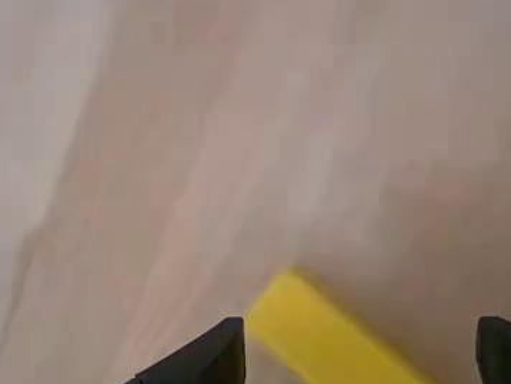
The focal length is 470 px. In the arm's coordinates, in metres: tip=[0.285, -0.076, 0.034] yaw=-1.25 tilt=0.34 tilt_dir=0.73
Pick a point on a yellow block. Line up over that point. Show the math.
Yellow block: pixel (353, 370)
Going straight down, the gripper lands at: (362, 319)
Offset right in the image ≈ -0.002 m
Offset up in the image ≈ -0.015 m
Image right, in the arm's axes = (cos(yaw), sin(yaw)) = (cos(-1.25), sin(-1.25)) = (0.315, -0.949)
Image up, in the arm's axes = (-sin(yaw), cos(yaw)) = (0.949, 0.315)
Move = offset right × image right + offset up × image up = -0.002 × (0.315, -0.949) + (-0.015) × (0.949, 0.315) = (-0.015, -0.003) m
New position = tip + move = (0.285, -0.076) + (-0.015, -0.003) = (0.270, -0.079) m
Length of the move = √((-0.015)² + (-0.003)²) = 0.015 m
Already lined up (within 0.02 m)? 0.015 < 0.02, so yes
